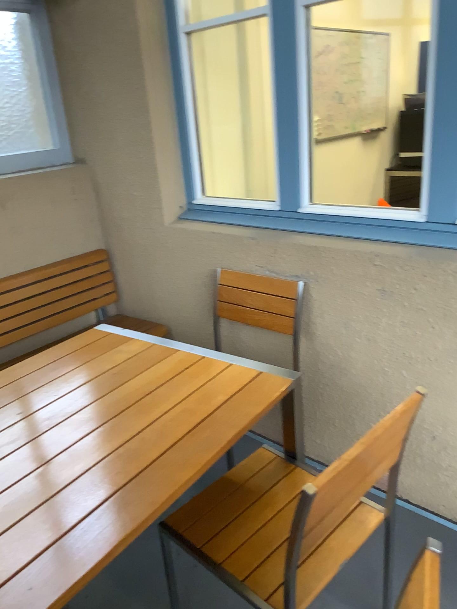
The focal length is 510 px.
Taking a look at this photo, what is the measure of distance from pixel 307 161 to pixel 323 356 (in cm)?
79

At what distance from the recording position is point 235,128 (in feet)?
9.34

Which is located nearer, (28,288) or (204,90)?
(28,288)

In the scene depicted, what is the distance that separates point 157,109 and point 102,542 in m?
1.87

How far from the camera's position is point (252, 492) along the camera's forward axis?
4.79 feet

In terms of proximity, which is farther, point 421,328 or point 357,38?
point 357,38

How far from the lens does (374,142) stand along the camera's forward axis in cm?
404

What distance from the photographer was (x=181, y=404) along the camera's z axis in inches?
55.2

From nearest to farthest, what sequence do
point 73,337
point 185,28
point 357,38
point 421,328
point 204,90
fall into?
1. point 421,328
2. point 73,337
3. point 185,28
4. point 204,90
5. point 357,38

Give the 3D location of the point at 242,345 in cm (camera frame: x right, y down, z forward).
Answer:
(7, 22, 231)

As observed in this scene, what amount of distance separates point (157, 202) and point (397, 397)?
4.58ft

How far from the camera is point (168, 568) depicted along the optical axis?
1.76m

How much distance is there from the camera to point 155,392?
4.84 ft

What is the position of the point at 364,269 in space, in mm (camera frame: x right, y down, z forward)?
(487, -103, 1802)

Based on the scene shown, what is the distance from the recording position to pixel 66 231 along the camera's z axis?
2.67 metres

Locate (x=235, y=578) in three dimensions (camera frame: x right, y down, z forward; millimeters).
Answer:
(19, 658, 1187)

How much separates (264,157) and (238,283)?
1.30m

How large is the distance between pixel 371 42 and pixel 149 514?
3817 millimetres

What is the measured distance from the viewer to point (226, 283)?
7.13 feet

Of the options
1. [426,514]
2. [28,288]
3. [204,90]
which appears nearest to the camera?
[426,514]

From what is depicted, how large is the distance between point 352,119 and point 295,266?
2.25 m

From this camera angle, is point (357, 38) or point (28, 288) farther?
point (357, 38)

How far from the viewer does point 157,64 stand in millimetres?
2254
